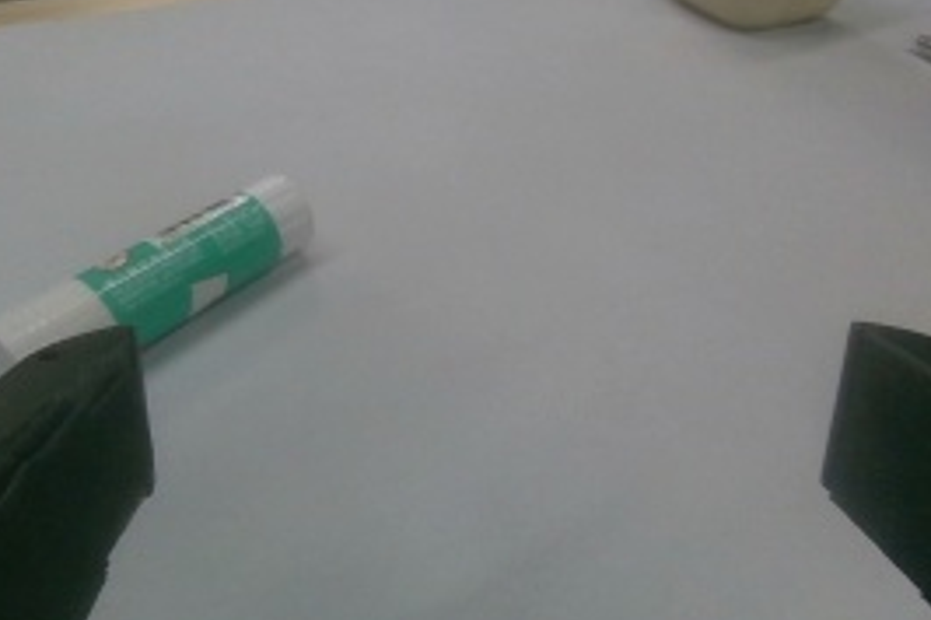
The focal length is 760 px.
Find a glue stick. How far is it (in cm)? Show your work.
Location: (208, 253)
Endpoints: (130, 247), (171, 328)
Span in the image = √((171 - 130)² + (328 - 247)²) = 91 px
Real span ≈ 2.5 cm
Distance from the camera = focal length × real span / span in the image = 760 × 2.5 / 91 = 20.9 cm
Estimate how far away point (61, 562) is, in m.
0.071
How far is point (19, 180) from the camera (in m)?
0.274
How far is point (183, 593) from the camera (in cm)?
16.1
